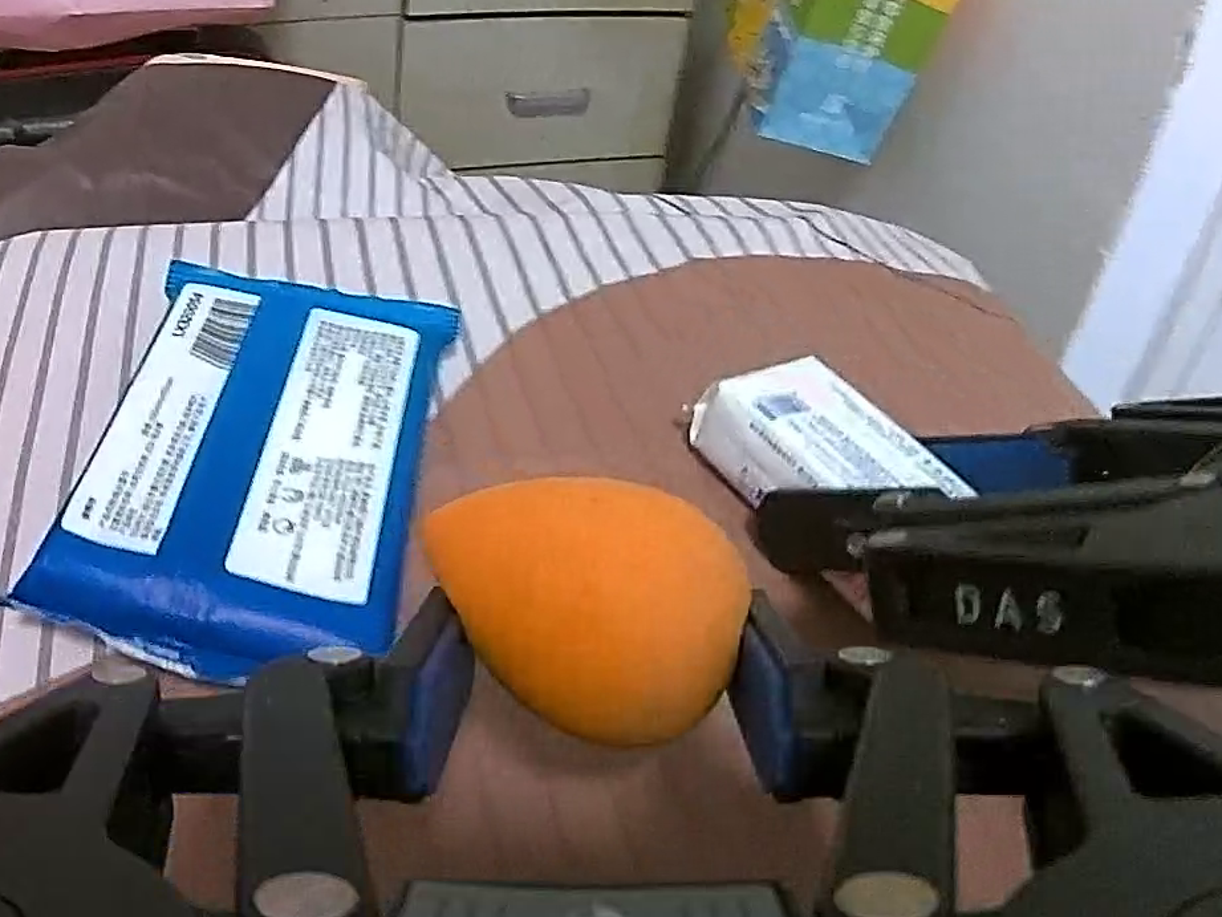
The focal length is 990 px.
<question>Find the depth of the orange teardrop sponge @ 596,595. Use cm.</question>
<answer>13.5 centimeters.</answer>
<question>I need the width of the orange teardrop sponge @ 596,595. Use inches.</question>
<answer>1.6 inches.</answer>
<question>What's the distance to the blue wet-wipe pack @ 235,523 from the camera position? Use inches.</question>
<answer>7.9 inches.</answer>
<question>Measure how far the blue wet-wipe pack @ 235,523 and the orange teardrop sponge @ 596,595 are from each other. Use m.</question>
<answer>0.102 meters.</answer>
